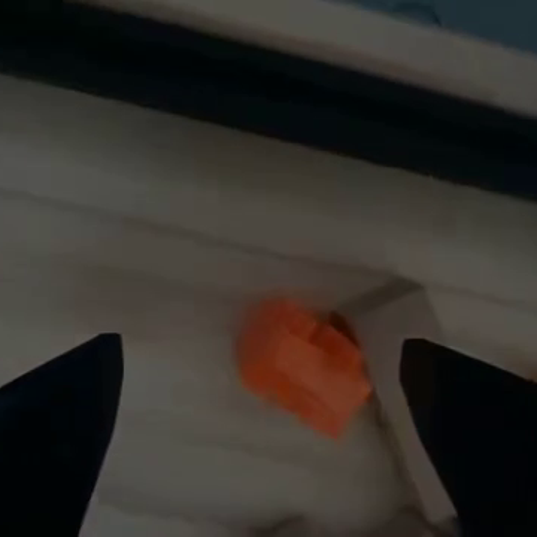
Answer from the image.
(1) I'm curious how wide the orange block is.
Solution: It measures about 26 millimetres.
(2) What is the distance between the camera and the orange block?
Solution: The camera is 128 millimetres from the orange block.
